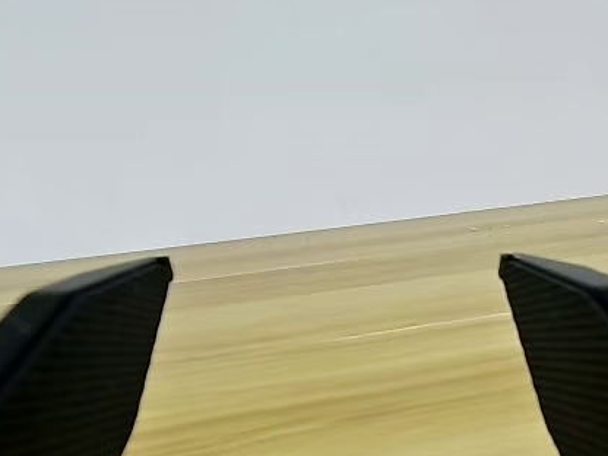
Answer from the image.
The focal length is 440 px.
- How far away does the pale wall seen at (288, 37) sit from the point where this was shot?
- approx. 56.6 cm
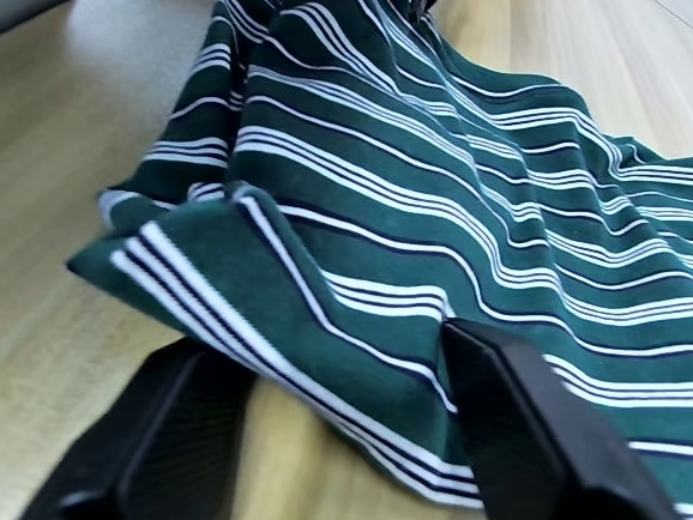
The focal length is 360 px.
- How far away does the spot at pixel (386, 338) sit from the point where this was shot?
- approx. 8.8 cm
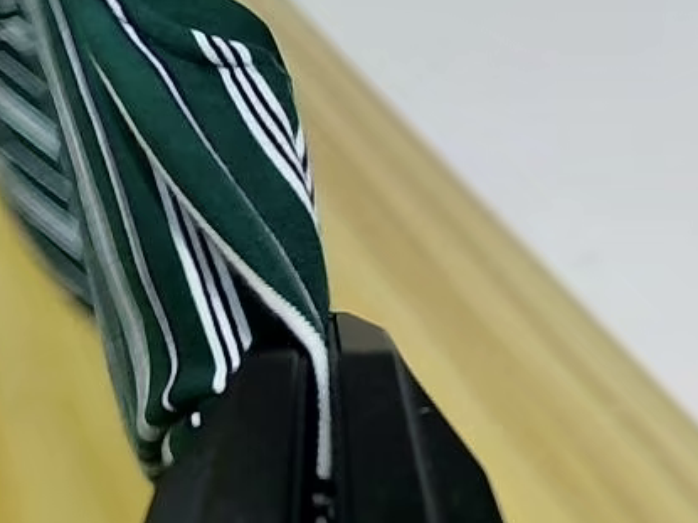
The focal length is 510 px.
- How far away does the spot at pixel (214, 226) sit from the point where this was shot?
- approx. 9.7 cm
